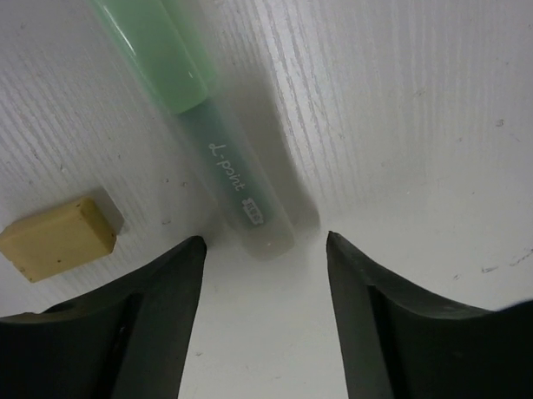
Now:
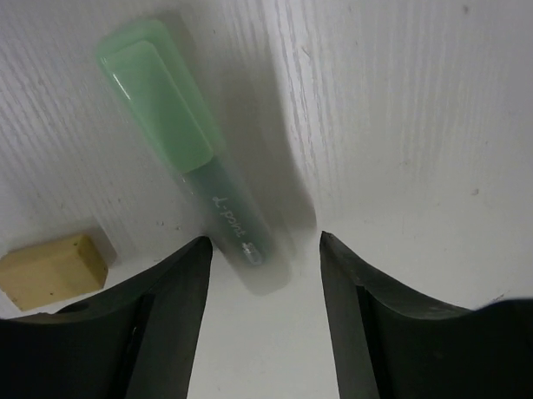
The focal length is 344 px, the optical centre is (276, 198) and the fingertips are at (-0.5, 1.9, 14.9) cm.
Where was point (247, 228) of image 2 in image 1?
[247, 181]
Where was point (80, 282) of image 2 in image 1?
[87, 248]
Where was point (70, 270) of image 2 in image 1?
[76, 234]
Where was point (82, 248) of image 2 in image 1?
[86, 209]
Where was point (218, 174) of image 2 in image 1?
[214, 118]
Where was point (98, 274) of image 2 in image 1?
[106, 240]
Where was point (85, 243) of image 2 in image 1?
[88, 204]
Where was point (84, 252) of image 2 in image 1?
[88, 214]
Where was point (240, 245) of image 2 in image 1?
[240, 202]
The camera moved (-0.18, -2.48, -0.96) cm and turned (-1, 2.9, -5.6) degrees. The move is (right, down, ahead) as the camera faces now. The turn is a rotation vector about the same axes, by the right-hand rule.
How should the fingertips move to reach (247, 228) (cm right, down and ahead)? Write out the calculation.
Same point in image 1: (247, 181)
Lens distortion: small
Without the rotation = (247, 181) rotated by (1, -2.9, 5.6) degrees = (231, 171)
Disparity in y = 171 - 228 = -57 px
Pixels from centre = 171 - 198 = -27 px
Depth = (focal length · move down - pixels from centre · move ahead) / disparity = (344 · (-2.48) - (-27) · (-0.96)) / (-57) = (-853.12 - 25.92) / (-57) = -879.04 / (-57) = 15.4 cm
Right of the camera = (x - centre x) · depth / focal length = (247 - 276) · 15.4 / 344 = -1.3 cm
Down from the camera = (y - centre y) · depth / focal length = (228 - 198) · 15.4 / 344 = 1.3 cm
From the fingertips = (right, down, depth) - fingertips = (-1.3, 1.3, 15.4) - (-0.5, 1.9, 14.9) = (-0.8, -0.6, 0.5) cm
Would closing now pinch that exact spot? maybe
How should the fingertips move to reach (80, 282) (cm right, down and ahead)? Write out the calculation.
Same point in image 1: (87, 248)
Lens distortion: small
Without the rotation = (87, 248) rotated by (1, -2.9, 5.6) degrees = (60, 223)
Disparity in y = 223 - 282 = -59 px
Pixels from centre = 223 - 198 = 25 px
Depth = (focal length · move down - pixels from centre · move ahead) / disparity = (344 · (-2.48) - 25 · (-0.96)) / (-59) = (-853.12 - (-24)) / (-59) = -829.12 / (-59) = 14.1 cm
Right of the camera = (x - centre x) · depth / focal length = (80 - 276) · 14.1 / 344 = -8.0 cm
Down from the camera = (y - centre y) · depth / focal length = (282 - 198) · 14.1 / 344 = 3.4 cm
From the fingertips = (right, down, depth) - fingertips = (-8.0, 3.4, 14.1) - (-0.5, 1.9, 14.9) = (-7.5, 1.5, -0.8) cm
Would closing now pinch that exact spot? no
